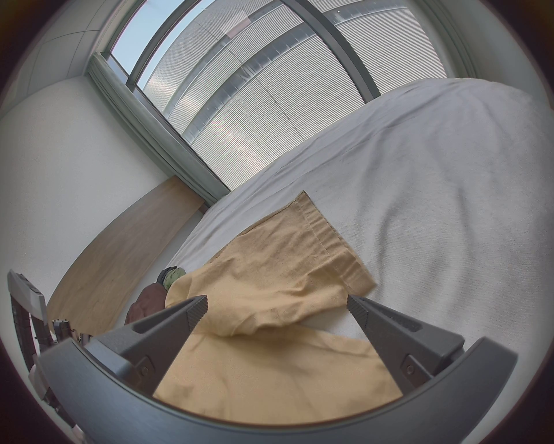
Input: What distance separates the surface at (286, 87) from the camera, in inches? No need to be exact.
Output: About 32in.
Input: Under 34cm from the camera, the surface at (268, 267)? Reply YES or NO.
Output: YES.
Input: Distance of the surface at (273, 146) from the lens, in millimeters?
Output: About 1080mm.
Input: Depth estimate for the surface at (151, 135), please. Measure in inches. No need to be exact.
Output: About 36in.
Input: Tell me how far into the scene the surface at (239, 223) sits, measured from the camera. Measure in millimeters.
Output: About 451mm.
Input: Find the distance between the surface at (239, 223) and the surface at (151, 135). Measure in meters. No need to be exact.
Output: About 1.28m.
